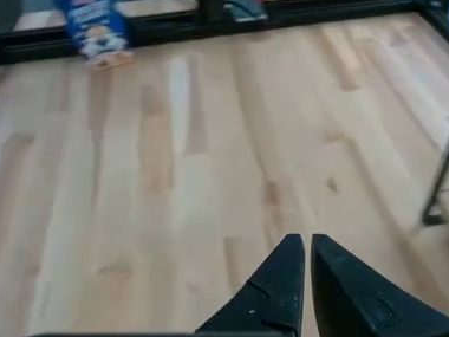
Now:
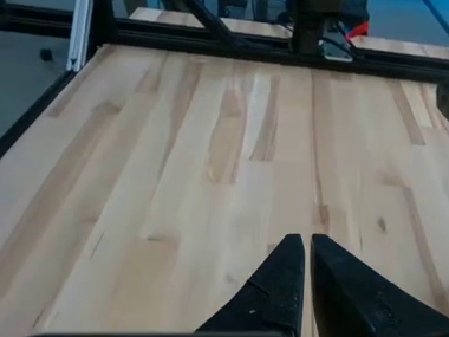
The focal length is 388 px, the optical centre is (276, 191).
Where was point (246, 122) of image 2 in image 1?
[171, 114]
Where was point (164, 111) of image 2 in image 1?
[82, 127]
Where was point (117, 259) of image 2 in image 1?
[72, 303]
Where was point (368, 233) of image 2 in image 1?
[319, 199]
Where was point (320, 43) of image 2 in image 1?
[227, 6]
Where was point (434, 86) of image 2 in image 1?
[355, 22]
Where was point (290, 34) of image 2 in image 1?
[195, 4]
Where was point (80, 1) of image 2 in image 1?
out of view
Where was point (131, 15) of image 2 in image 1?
[16, 26]
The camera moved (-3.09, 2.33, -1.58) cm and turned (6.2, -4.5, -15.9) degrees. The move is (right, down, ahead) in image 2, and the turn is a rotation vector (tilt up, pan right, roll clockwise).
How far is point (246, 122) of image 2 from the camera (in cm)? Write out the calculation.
Match in image 1: (171, 114)
Lens distortion: small
Without the rotation = (171, 114) rotated by (-6.2, 4.5, 15.9) degrees = (223, 137)
Disparity in x = 223 - 246 = -23 px
Pixels from centre = 223 - 276 = -53 px
Depth = (focal length * move right - pixels from centre * move ahead) / disparity = (388 * (-3.09) - (-53) * (-1.58)) / (-23) = (-1198.92 - 83.74) / (-23) = -1282.66 / (-23) = 55.8 cm
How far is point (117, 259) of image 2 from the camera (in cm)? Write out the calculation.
Match in image 1: (72, 303)
Lens distortion: small
Without the rotation = (72, 303) rotated by (-6.2, 4.5, 15.9) degrees = (76, 288)
Disparity in x = 76 - 117 = -41 px
Pixels from centre = 76 - 276 = -200 px
Depth = (focal length * move right - pixels from centre * move ahead) / disparity = (388 * (-3.09) - (-200) * (-1.58)) / (-41) = (-1198.92 - 316) / (-41) = -1514.92 / (-41) = 36.9 cm
